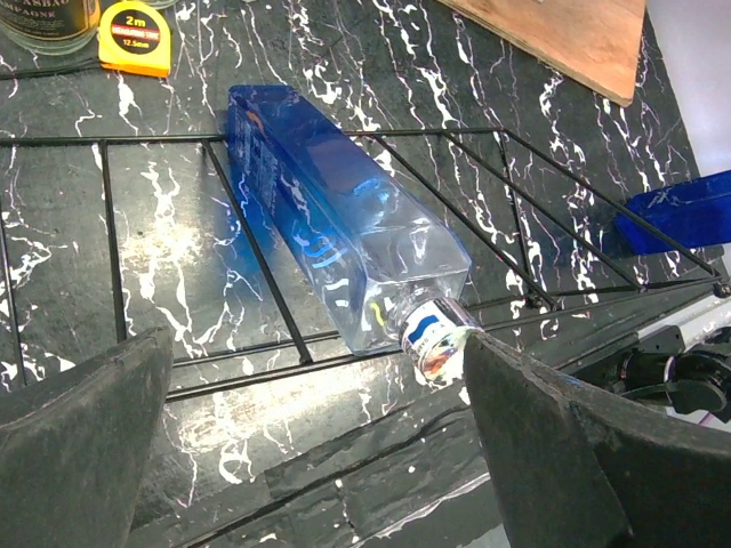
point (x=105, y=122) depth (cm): 39.7
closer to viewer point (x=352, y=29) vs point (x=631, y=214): point (x=352, y=29)
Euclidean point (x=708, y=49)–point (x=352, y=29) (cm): 51.7
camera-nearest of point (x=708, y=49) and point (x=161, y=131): point (x=161, y=131)
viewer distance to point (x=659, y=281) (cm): 67.4
